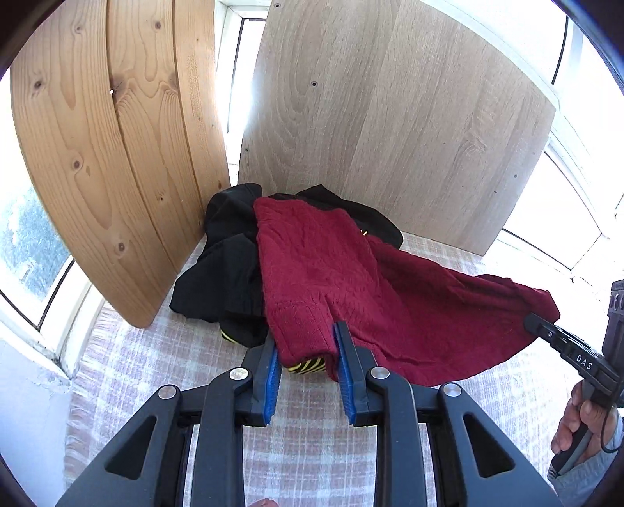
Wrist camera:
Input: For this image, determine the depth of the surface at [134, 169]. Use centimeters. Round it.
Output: 17
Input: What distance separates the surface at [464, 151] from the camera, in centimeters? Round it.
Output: 30
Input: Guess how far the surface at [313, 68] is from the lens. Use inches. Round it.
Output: 9
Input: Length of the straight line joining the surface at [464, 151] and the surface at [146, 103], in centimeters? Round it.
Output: 43
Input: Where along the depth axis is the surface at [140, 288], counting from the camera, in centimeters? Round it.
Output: 17
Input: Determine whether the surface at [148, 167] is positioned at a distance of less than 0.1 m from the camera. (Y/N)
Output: N.
